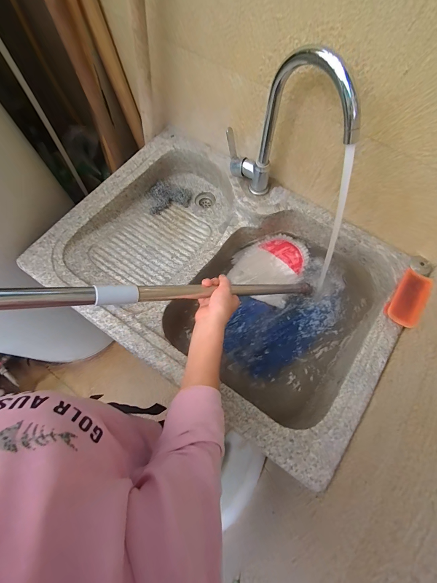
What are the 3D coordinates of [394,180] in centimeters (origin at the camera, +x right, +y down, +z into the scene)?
(34.4, -21.6, 51.2)

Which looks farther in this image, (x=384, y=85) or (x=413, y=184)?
(x=413, y=184)

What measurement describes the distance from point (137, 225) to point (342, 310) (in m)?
0.58

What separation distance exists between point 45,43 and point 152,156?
442 mm

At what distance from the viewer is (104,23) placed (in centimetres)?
64.8

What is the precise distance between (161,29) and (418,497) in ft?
2.96

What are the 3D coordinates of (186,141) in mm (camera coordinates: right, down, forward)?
(-87, -415, 745)

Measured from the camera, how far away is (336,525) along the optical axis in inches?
14.98

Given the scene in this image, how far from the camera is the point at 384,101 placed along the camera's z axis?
42.6 cm

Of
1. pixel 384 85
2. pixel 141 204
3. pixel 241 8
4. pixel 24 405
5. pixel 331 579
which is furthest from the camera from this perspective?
pixel 141 204

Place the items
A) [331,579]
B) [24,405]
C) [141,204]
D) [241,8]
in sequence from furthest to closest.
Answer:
[141,204]
[241,8]
[331,579]
[24,405]

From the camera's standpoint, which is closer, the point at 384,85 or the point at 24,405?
the point at 24,405

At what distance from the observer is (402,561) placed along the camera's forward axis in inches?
10.38

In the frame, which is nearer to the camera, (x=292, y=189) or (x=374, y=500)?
(x=374, y=500)

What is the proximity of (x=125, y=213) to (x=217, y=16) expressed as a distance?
45.5 centimetres

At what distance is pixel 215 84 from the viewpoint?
595mm

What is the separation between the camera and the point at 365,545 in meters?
0.32

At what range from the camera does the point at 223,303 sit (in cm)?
44.6

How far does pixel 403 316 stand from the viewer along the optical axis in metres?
0.53

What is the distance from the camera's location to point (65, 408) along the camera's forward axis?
0.24m

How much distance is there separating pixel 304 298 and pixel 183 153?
52.4cm

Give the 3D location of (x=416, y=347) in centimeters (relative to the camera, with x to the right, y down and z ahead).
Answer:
(36.2, 10.2, 47.1)

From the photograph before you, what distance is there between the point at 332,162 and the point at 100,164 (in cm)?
89.9
